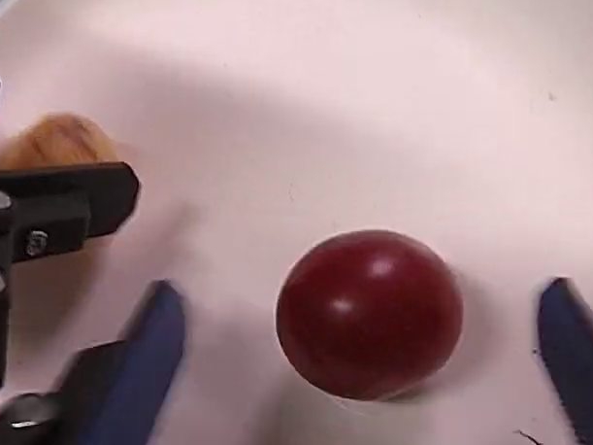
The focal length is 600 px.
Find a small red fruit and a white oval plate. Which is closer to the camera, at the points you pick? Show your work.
Small red fruit: pixel (370, 309), depth ≈ 11.8 cm
White oval plate: pixel (305, 55), depth ≈ 20.5 cm
Compare the depths: 11.8 < 20.5
Closer to the camera: small red fruit
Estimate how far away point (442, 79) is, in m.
0.19
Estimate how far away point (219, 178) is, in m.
0.18
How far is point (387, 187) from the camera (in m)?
0.17
